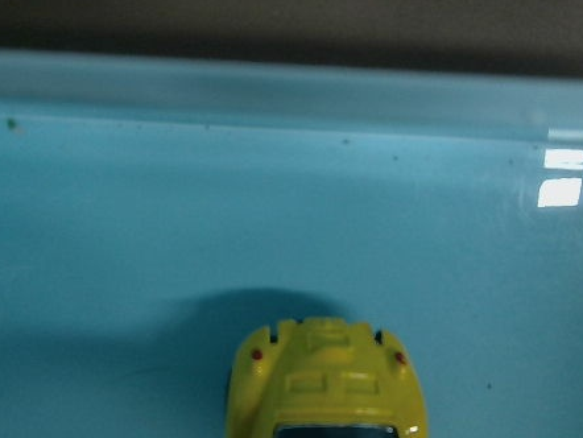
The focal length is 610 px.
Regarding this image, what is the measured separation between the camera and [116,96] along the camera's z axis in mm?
153

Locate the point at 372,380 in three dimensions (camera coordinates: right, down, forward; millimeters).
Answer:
(17, 34, 129)

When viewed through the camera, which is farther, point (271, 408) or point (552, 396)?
point (552, 396)

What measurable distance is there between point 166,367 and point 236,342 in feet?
0.07

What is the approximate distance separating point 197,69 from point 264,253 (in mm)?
50

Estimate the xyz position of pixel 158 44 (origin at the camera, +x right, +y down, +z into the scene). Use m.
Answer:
(-0.033, -0.044, 0.152)

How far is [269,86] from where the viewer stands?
0.505 feet

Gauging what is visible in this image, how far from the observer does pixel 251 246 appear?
160mm

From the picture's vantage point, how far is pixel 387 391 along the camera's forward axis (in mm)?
129

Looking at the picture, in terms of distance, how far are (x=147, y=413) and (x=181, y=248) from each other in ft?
0.16

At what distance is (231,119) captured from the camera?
155 millimetres

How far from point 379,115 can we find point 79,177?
7.8 centimetres

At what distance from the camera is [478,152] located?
0.518ft

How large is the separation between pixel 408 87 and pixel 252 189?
4.7 cm

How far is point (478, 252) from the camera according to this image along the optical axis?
0.16 metres

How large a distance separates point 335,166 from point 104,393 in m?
0.09

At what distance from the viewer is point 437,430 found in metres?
0.17

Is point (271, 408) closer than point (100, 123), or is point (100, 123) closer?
point (271, 408)

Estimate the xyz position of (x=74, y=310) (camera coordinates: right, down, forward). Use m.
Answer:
(-0.058, 0.025, 0.161)

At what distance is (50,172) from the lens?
15.5 centimetres
